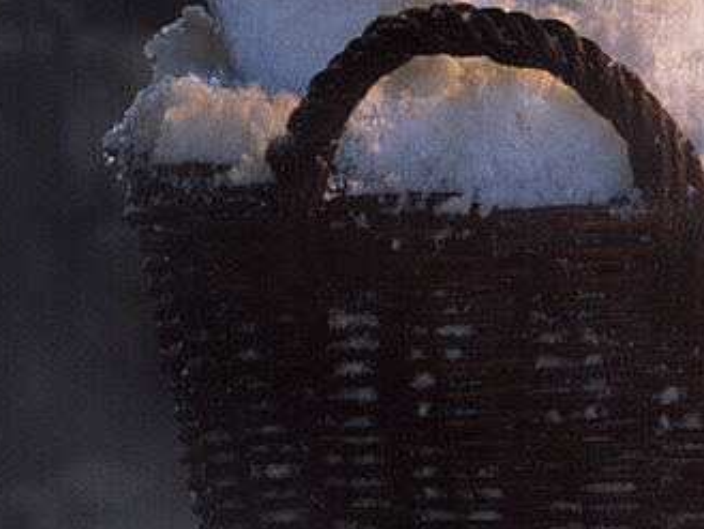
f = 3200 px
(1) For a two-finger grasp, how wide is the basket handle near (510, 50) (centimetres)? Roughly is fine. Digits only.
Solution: 15
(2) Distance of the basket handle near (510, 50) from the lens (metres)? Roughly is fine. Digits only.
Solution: 1.21
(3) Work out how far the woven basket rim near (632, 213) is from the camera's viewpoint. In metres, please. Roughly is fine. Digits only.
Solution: 1.21
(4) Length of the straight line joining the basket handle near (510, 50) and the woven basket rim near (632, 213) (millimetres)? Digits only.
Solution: 77
